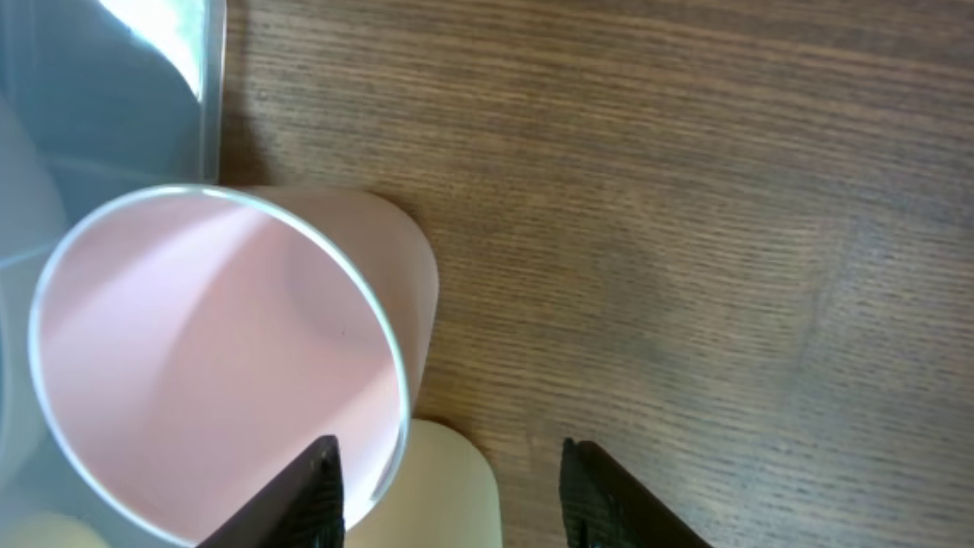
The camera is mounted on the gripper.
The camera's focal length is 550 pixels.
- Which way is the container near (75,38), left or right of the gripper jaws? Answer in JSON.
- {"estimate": "left"}
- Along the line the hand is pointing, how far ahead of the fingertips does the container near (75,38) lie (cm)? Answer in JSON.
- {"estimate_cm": 11.6}
